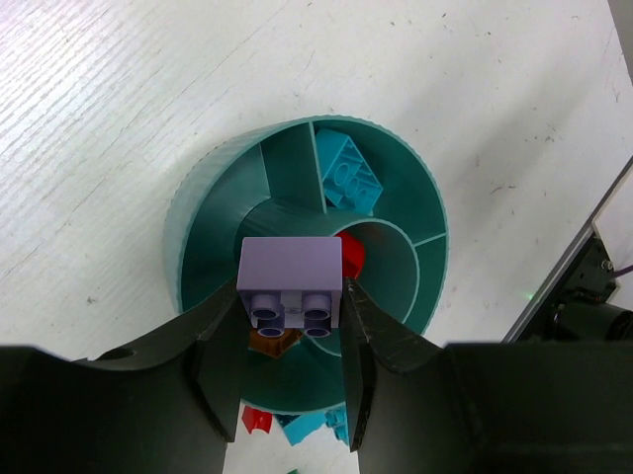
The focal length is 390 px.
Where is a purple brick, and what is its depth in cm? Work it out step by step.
Position in the image: (289, 276)
Edges: (237, 286), (341, 286)
Apparent size = 341 - 237 = 104 px
Real size ≈ 3.1 cm
Depth = focal length · real size / apparent size = 390 · 3.1 / 104 = 11.6 cm
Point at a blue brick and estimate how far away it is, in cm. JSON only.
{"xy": [352, 188], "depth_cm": 22.5}
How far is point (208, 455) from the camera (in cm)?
8.5
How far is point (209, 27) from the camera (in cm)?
23.1
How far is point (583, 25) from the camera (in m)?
0.380
